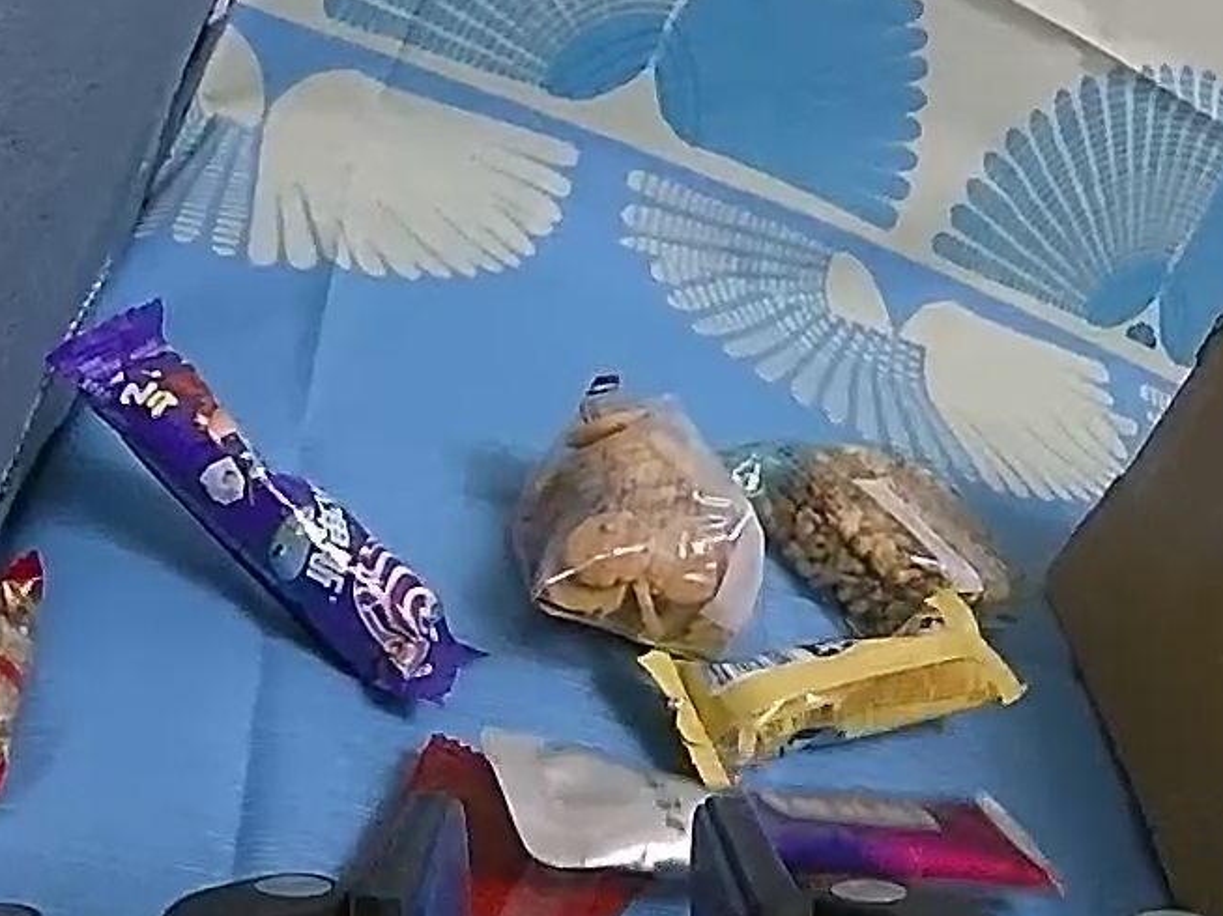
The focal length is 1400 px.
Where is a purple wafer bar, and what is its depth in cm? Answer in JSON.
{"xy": [268, 531], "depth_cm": 30.2}
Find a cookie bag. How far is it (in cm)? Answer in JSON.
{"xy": [633, 526], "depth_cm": 34.7}
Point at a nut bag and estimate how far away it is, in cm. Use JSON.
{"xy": [876, 531], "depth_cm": 42.4}
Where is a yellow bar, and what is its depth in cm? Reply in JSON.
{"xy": [840, 692], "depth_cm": 34.9}
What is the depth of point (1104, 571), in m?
0.460
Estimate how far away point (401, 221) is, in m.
0.530
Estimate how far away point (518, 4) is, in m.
0.564
